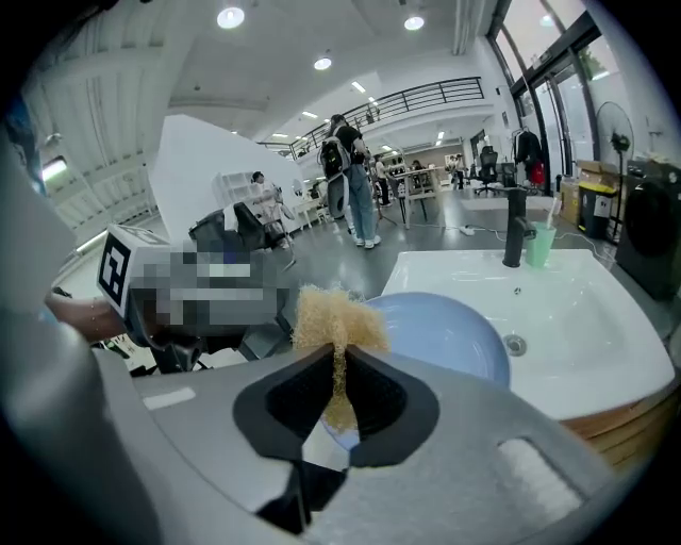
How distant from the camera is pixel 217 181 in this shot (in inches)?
91.66

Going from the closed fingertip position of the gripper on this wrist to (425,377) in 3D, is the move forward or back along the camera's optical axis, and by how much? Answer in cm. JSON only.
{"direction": "back", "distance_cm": 5.0}

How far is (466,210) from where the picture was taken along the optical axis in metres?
2.037

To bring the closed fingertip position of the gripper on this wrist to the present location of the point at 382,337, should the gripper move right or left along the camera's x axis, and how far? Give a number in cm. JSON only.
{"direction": "right", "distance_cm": 3.8}

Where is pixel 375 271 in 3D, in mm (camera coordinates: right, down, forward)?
(298, 53, 1394)

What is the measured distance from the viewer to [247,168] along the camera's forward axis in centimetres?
289.8

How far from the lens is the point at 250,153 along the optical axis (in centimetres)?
296.0

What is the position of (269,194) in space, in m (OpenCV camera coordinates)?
(-1.348, -1.354, 2.747)

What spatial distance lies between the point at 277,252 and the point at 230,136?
279.9cm

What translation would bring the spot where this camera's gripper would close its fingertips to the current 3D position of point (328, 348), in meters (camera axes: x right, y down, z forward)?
(-0.001, 0.001, -0.009)

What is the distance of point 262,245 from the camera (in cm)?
173.1

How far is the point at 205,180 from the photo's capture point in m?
2.106

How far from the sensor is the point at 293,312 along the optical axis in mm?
1233

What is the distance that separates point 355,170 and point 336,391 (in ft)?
5.666

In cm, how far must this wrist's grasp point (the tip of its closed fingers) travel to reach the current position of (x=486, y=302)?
31.1

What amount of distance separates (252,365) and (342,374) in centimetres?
5.8

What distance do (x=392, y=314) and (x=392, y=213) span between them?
3.005 m

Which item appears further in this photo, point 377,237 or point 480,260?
point 377,237

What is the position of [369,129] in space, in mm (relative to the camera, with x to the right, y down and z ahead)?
(872, -4174, 4007)

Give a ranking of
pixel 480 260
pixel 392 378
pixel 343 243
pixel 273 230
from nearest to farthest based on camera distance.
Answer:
1. pixel 392 378
2. pixel 480 260
3. pixel 273 230
4. pixel 343 243

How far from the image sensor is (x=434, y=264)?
1.255 ft

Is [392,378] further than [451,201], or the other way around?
[451,201]

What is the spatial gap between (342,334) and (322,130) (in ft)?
21.489

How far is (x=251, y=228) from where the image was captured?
166.9cm

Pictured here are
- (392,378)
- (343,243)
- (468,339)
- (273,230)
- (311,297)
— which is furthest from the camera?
(343,243)

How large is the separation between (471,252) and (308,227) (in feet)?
13.906
